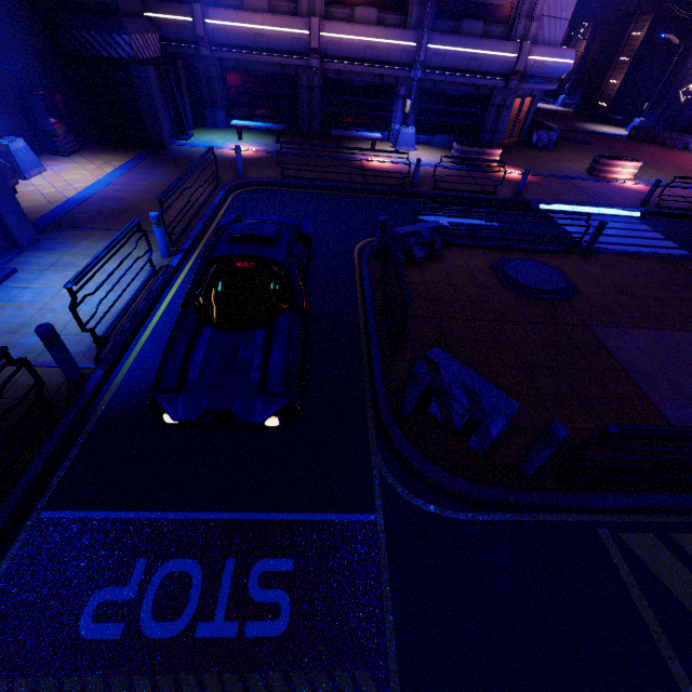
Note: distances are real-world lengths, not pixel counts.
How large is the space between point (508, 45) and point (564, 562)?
21.0 metres

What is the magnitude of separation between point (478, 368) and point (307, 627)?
4807 mm

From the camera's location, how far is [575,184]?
16297mm

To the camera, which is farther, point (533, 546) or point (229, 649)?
point (533, 546)

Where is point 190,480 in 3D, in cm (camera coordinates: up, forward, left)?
(-183, 469, 210)

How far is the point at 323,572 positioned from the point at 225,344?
3.18m

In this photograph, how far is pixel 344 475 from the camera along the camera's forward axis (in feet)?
16.2

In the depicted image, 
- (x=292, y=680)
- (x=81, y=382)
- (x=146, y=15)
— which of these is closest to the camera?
(x=292, y=680)

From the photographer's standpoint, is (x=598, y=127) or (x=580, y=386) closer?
(x=580, y=386)

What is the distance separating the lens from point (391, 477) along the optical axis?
4.97m

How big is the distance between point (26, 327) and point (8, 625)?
4.89m

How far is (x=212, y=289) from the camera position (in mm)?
5426

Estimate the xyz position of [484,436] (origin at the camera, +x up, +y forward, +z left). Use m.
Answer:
(-1.29, 4.94, -1.98)

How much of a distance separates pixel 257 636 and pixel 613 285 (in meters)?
10.9

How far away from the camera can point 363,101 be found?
60.1 ft

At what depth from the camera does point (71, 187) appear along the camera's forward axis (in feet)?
36.4

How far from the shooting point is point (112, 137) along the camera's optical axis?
47.4 feet

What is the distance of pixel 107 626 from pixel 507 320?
8.11 meters

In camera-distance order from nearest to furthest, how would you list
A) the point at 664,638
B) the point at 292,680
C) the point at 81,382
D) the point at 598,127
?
the point at 292,680 → the point at 664,638 → the point at 81,382 → the point at 598,127

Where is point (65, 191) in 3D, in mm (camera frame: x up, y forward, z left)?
(4815, 10812, 8768)

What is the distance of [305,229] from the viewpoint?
762 centimetres

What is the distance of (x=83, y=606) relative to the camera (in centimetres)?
363

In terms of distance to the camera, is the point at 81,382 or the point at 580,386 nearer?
the point at 81,382
